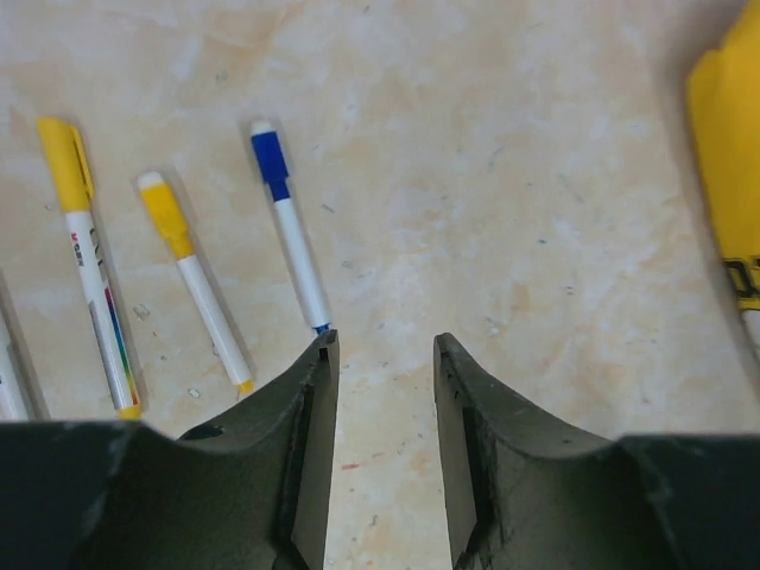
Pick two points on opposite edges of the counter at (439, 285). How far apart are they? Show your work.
True span ≈ 42.7 cm
Opposite edges: (8, 285), (724, 285)
Span in pixels = 724 - 8 = 716 px
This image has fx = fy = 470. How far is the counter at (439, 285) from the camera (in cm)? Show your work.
Depth = focal length * true span / span in pixels = 470 * 42.7 / 716 = 28.0 cm
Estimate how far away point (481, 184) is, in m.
0.27
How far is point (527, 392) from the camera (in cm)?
28.4
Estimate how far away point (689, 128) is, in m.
0.31
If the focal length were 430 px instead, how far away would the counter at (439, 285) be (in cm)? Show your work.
Depth = focal length * true span / span in pixels = 430 * 42.7 / 716 = 25.6 cm
